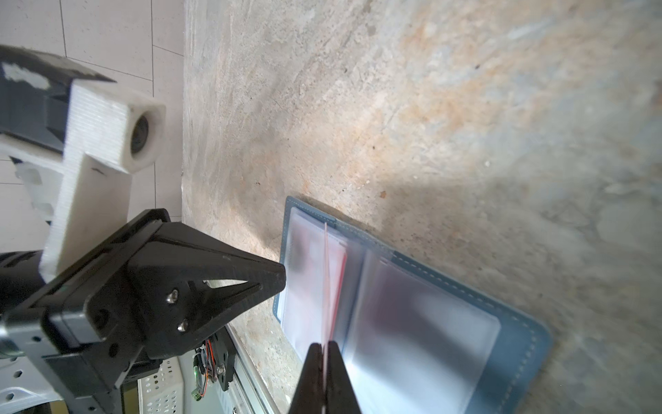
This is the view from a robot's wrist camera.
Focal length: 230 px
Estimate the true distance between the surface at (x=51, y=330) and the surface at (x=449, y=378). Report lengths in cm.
Approx. 15.9 centimetres.

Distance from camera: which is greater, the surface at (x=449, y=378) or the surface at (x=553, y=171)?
The surface at (x=449, y=378).

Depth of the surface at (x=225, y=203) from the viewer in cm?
Approx. 30.9 centimetres.

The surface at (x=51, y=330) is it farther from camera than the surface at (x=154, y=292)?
No.

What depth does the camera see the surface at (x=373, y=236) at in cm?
Approx. 12.9 centimetres.

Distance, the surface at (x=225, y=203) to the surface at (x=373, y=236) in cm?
Approx. 24.0 centimetres.

